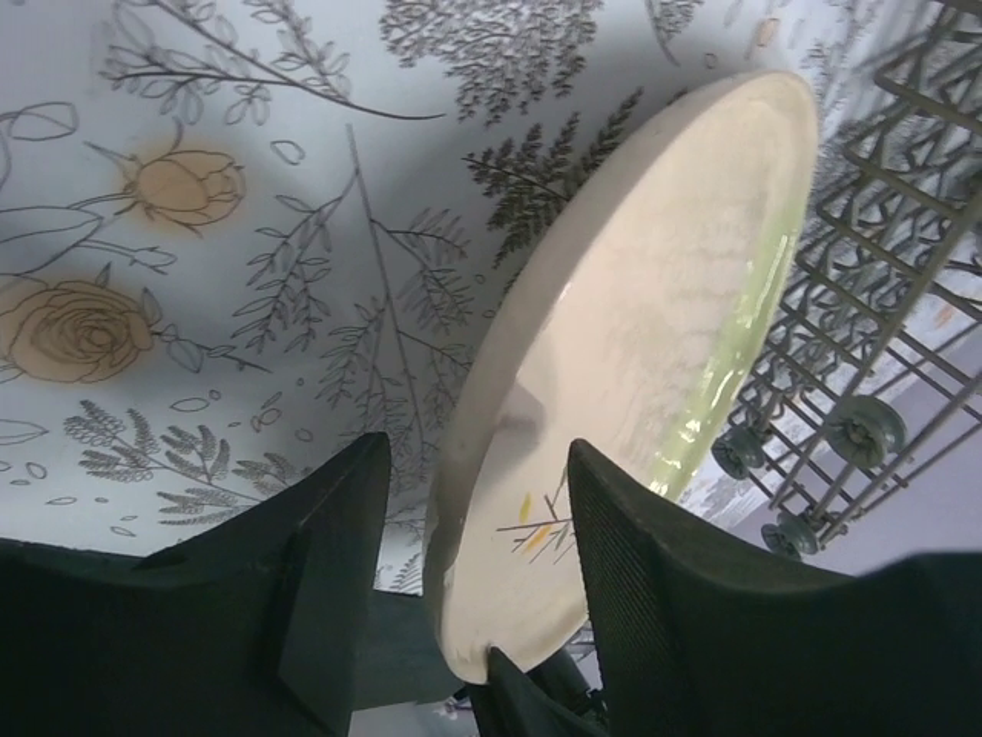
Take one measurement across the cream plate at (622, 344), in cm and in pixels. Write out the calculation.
Real span: about 17.1 cm
Edges: (454, 668), (762, 74)
Span in pixels = sqrt((762 - 454)^2 + (668 - 74)^2) = 669 px
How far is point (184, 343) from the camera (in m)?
0.138
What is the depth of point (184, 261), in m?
0.124
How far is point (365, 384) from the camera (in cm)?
18.3
